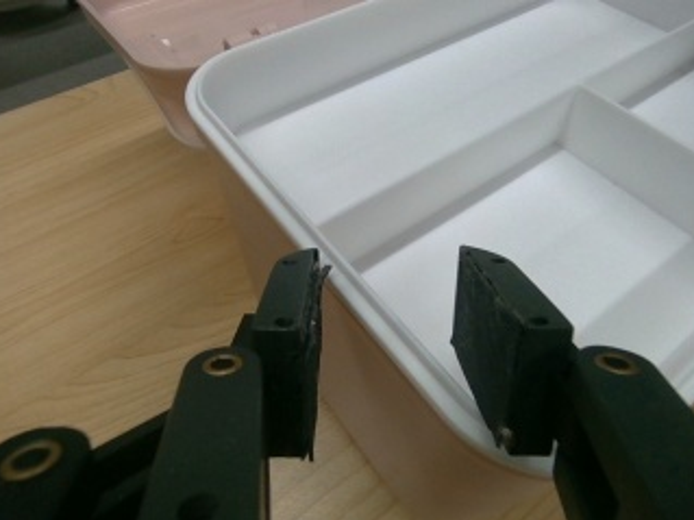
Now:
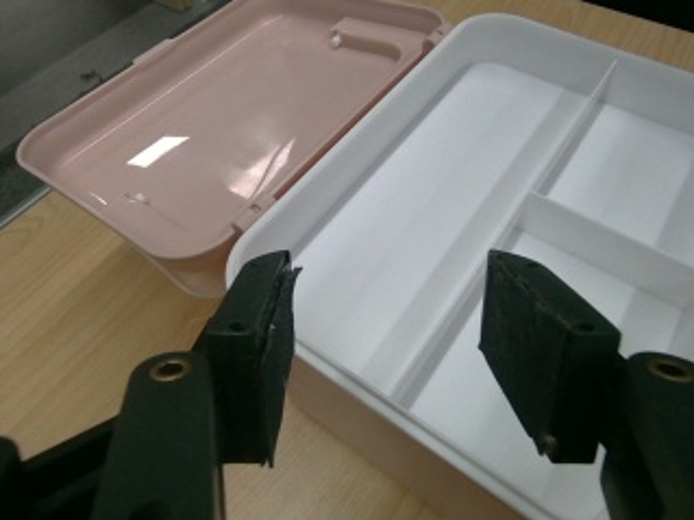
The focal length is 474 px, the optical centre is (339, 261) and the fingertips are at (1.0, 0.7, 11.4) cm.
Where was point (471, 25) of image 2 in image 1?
out of view
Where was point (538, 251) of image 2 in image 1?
[573, 172]
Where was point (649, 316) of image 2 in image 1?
out of view
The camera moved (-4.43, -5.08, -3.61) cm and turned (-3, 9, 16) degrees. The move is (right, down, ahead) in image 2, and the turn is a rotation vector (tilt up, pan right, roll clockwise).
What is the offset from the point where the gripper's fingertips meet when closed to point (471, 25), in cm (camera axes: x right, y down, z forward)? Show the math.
Match in image 1: out of view, so can't triangulate
Depth ≈ 25.0 cm
Right of the camera ≈ 7.0 cm
Down from the camera ≈ -12.6 cm
From the fingertips = (right, down, depth) − fingertips = (7.0, -12.6, 25.0) − (1.0, 0.7, 11.4) = (6.0, -13.3, 13.6) cm
Between the fingers? no
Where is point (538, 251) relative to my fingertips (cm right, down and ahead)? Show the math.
Match in image 1: (573, 172)
Lens distortion: small
With the camera's turn undone = (573, 172) rotated by (3, -9, -16) degrees = (455, 103)
Disparity in y = 103 − 251 = -148 px
Pixels from centre = 103 − 261 = -158 px
Depth = (focal length × move down − pixels from centre × move ahead) ÷ disparity = (474 × (-5.08) − (-158) × (-3.61)) ÷ (-148) = (-2407.92 − 570.38) ÷ (-148) = -2978.3 ÷ (-148) = 20.1 cm
Right of the camera = (x − centre x) × depth ÷ focal length = (538 − 339) × 20.1 ÷ 474 = 8.4 cm
Down from the camera = (y − centre y) × depth ÷ focal length = (251 − 261) × 20.1 ÷ 474 = -0.4 cm
From the fingertips = (right, down, depth) − fingertips = (8.4, -0.4, 20.1) − (1.0, 0.7, 11.4) = (7.4, -1.1, 8.7) cm
Between the fingers? no
